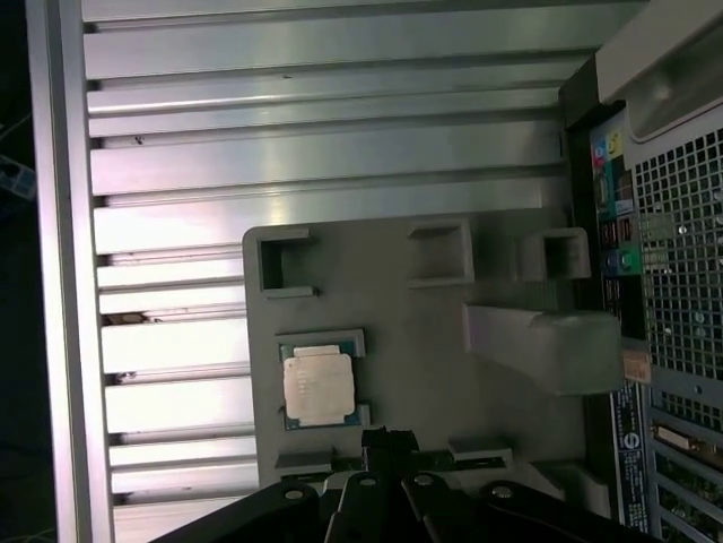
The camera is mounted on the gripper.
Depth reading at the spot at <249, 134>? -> 30.1 cm.
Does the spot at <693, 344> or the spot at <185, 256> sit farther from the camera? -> The spot at <185, 256>.
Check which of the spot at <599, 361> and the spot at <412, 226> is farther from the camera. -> The spot at <412, 226>.
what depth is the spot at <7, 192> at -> 108.3 cm.
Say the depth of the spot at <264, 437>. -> 29.0 cm.
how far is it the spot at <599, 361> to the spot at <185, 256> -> 25.1 cm.
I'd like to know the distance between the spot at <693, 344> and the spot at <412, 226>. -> 15.3 cm.
